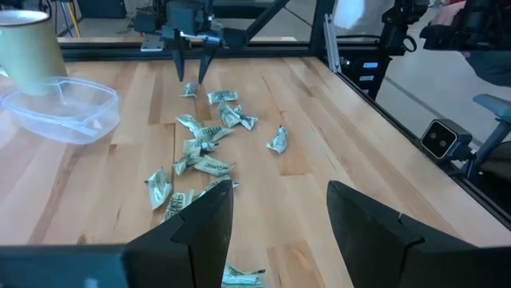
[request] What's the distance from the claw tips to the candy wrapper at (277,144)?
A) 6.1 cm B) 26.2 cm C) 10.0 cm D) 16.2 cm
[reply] B)
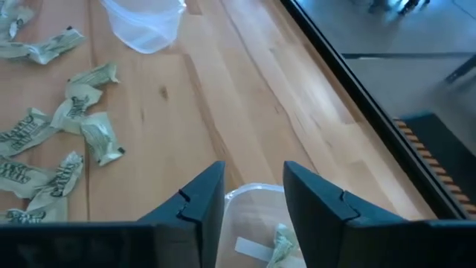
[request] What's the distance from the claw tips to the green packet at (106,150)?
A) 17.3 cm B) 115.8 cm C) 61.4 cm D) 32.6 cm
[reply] A)
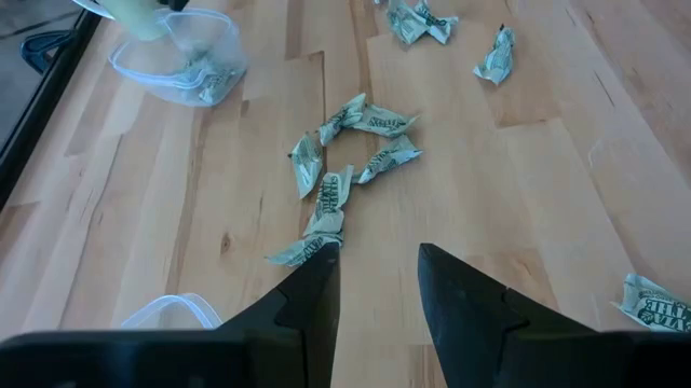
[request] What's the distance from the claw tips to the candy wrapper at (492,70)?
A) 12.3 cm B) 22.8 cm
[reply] B)
